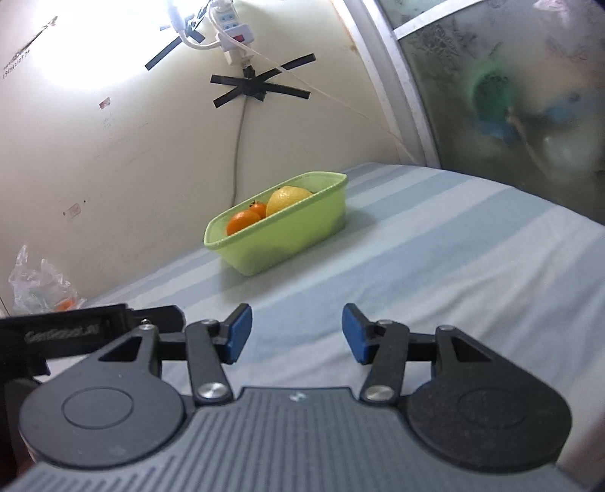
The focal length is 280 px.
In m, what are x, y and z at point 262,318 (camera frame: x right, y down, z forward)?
(-0.029, 0.059, 0.221)

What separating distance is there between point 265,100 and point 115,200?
38.1cm

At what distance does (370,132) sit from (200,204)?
40.4cm

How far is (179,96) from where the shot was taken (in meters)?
0.480

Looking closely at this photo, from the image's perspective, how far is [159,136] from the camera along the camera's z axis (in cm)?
49.1

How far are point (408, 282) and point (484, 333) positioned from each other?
0.214 feet

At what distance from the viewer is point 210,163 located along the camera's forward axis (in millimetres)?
530

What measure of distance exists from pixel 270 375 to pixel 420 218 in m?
0.183

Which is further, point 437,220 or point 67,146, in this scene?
point 67,146

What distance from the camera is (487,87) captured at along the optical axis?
30.7 cm

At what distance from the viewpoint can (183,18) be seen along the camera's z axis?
0.362 m

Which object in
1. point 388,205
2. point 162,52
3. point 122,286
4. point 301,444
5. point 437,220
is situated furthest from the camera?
point 122,286

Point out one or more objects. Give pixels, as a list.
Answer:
- yellow citrus [286,199]
- orange [242,221]
- clear plastic bag [38,284]

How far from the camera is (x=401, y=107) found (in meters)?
0.515

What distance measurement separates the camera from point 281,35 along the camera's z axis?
0.495m

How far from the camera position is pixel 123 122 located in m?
0.462

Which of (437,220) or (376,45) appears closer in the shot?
(437,220)

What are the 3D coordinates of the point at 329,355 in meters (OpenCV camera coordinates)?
(0.017, 0.062, 0.149)
